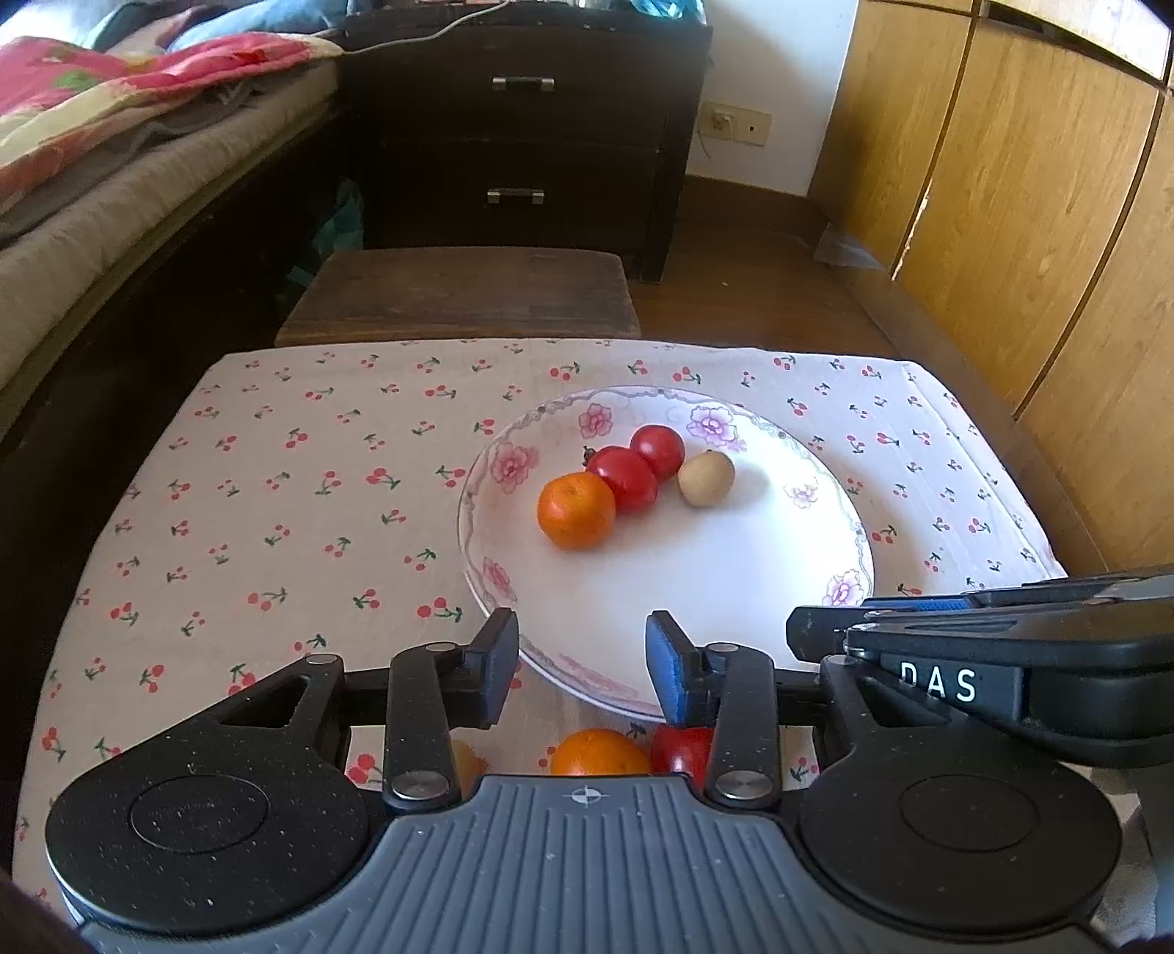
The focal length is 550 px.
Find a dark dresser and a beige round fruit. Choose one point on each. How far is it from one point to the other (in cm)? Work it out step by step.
Dark dresser: at (514, 133), depth ≈ 72.2 cm
Beige round fruit: at (706, 479), depth ≈ 26.3 cm
Offset across the image ≈ 58.7 cm
Depth offset = 72.2 − 26.3 = 45.9 cm
Straight-line distance = √(offset across the image² + depth offset²) = √(58.7² + 45.9²) = 74.5 cm
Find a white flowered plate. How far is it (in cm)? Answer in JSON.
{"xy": [698, 573], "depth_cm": 24.9}
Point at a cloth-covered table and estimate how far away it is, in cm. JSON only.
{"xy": [294, 514], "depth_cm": 25.2}
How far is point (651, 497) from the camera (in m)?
0.261
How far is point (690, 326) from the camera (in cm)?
88.6
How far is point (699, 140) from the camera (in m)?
1.083
